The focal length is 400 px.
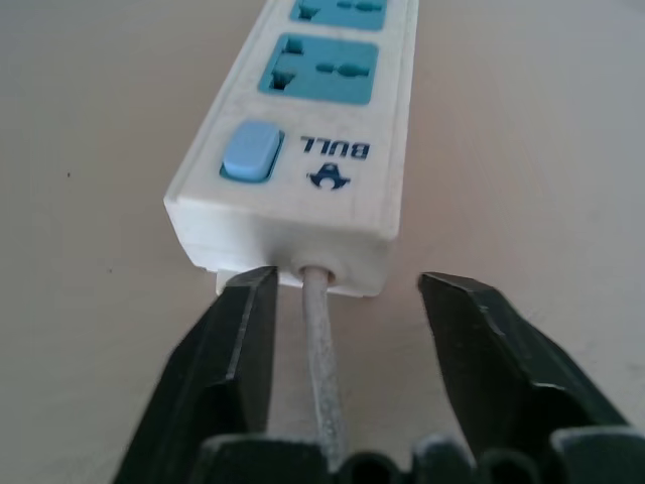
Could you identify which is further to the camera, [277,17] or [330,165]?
[277,17]

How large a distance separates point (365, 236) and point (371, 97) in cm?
5.0

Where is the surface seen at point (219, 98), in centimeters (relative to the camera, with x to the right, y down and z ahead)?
(-3.0, -4.3, 12.0)

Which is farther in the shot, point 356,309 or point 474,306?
point 356,309

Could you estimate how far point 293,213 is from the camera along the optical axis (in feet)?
0.319

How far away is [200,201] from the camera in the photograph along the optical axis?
9.9cm

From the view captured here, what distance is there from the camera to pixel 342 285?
4.57 inches

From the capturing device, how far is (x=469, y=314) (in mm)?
80

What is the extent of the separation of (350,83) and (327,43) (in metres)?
0.023

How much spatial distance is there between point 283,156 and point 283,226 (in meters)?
0.020

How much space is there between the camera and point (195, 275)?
0.437 ft

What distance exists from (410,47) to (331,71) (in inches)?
1.32

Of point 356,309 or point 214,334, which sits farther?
point 356,309

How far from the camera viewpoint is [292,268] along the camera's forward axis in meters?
0.113

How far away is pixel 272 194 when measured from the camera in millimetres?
100

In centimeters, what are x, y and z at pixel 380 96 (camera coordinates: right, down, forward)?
(2.0, -4.5, 12.3)

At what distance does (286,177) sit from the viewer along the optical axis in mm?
103

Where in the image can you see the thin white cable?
[324,334]
